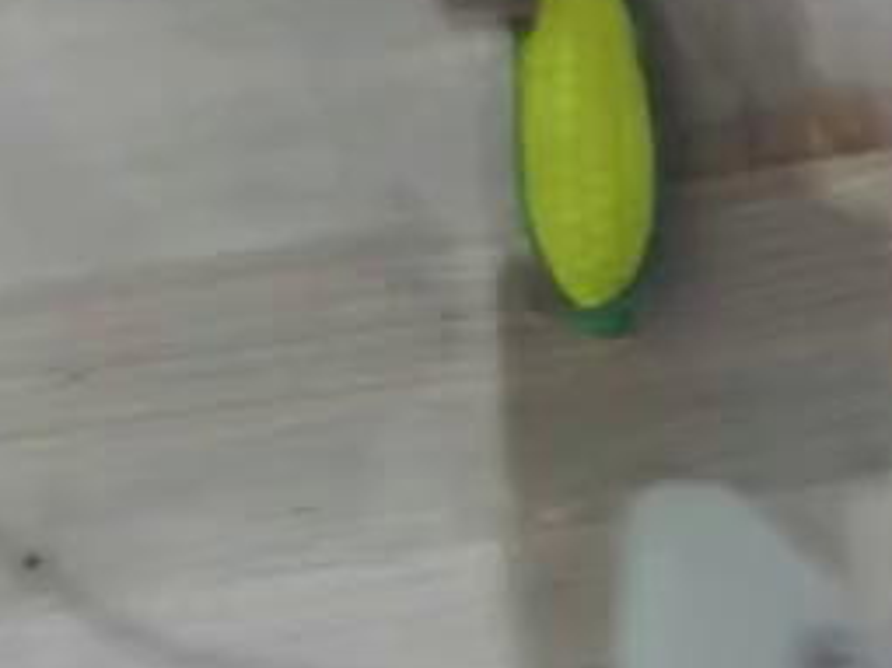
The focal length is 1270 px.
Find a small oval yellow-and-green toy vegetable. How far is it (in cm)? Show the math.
Location: (582, 106)
Endpoints: (519, 143), (652, 143)
Span in the image = 652 - 519 = 133 px
Actual span ~ 3.4 cm
Distance from the camera = focal length * actual span / span in the image = 1270 * 3.4 / 133 = 32.5 cm
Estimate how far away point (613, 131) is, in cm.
32.0
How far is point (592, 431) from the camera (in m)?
0.357
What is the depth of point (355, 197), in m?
0.343
